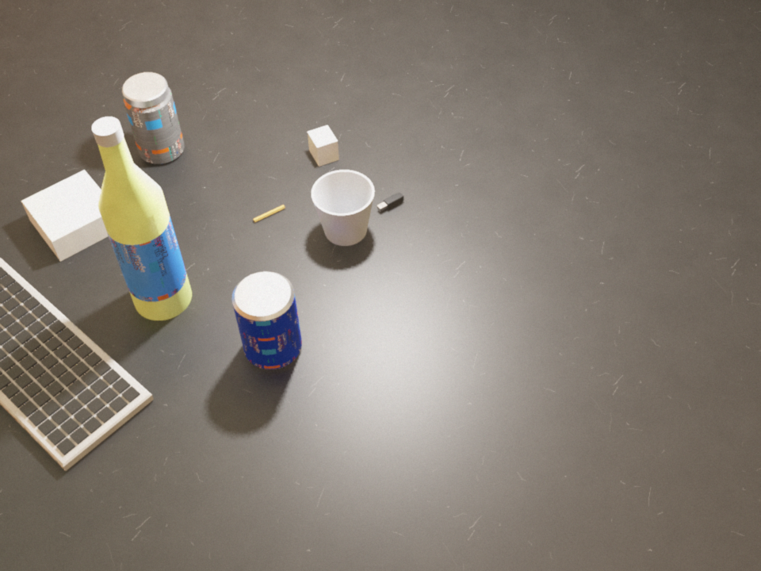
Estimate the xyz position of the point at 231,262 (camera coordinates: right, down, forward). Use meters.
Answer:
(-0.205, -0.032, 1.270)

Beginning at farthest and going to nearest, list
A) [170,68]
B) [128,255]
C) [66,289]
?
1. [170,68]
2. [66,289]
3. [128,255]

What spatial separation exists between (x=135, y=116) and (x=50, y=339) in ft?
1.133

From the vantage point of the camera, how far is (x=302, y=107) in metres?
1.467

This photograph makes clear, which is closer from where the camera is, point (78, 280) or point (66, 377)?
point (66, 377)

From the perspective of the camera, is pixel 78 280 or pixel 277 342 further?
pixel 78 280

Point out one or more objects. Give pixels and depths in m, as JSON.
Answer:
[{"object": "jar", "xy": [153, 117], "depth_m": 1.318}, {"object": "box", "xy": [67, 215], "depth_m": 1.274}]

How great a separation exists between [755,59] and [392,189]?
0.660 metres

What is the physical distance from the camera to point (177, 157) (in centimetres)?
139.3

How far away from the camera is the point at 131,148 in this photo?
141.6 cm

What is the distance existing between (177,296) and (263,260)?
5.35 inches

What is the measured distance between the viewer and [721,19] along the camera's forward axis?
158.6cm

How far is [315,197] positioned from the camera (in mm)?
1249

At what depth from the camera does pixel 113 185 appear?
1.044m

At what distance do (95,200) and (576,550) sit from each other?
787 mm

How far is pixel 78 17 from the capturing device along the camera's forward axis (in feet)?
5.345

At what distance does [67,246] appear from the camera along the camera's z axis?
4.159 ft

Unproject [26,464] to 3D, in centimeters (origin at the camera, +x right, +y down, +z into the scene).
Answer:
(-41.4, 20.9, 108.3)
